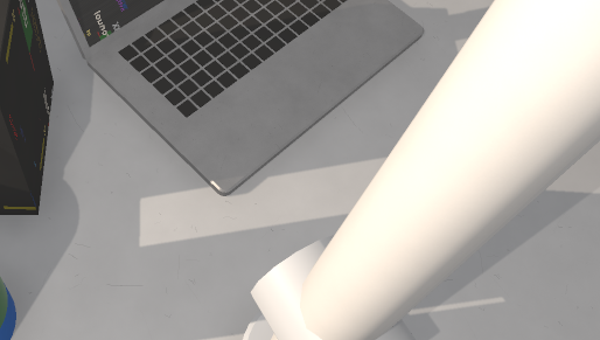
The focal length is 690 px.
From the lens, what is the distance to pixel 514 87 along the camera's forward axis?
245 mm

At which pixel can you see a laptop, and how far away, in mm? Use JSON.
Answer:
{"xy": [207, 7], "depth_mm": 775}

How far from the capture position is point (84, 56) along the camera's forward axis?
0.713m

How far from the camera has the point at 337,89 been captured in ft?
2.464

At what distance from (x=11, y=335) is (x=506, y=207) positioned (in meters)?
0.452

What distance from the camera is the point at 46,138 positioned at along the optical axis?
2.185 ft

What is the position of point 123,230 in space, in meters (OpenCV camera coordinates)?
(-0.168, 0.058, 0.641)

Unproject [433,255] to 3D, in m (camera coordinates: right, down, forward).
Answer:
(0.062, 0.040, 0.334)

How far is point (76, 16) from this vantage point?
68.7cm

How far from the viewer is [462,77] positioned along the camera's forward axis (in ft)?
0.873

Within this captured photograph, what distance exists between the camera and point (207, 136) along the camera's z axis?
694 mm

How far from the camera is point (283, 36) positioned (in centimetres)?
77.3
